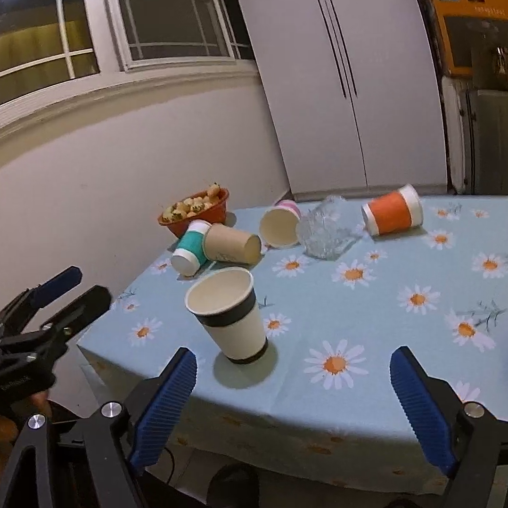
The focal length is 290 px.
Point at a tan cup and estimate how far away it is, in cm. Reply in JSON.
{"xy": [225, 243], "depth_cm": 48.0}
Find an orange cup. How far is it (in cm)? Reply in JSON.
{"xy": [397, 211], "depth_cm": 42.8}
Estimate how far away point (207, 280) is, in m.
0.31
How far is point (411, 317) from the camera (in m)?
0.31
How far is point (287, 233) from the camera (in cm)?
50.2
